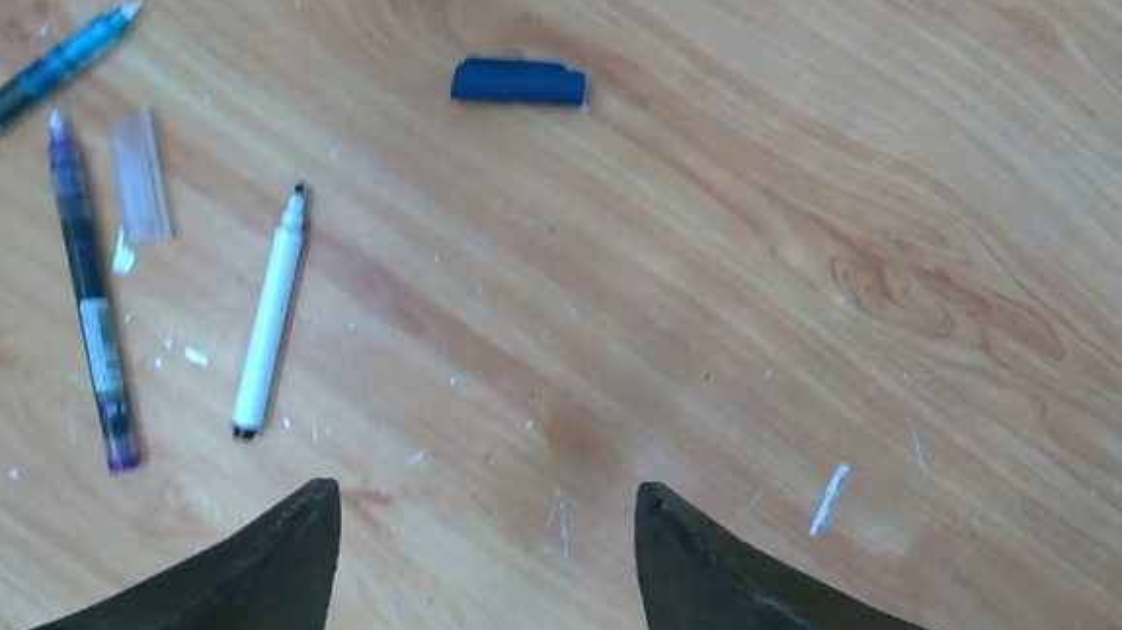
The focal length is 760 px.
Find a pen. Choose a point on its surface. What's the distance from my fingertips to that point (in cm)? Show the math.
Where the fingertips would meet: at (459, 497), depth ≈ 14.9 cm
Pen: at (65, 158), depth ≈ 24.7 cm
Forward = object depth − fingertip depth = 24.7 − 14.9 = 9.8 cm
Right of the fingertips ≈ -13.4 cm
Down from the fingertips ≈ -9.8 cm
Total distance = √(forward² + right² + down²) = √(9.8² + (-13.4)² + (-9.8)²) = 19.3 cm
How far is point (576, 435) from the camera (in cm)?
25.7
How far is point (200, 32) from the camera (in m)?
0.248
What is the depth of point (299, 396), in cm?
25.9
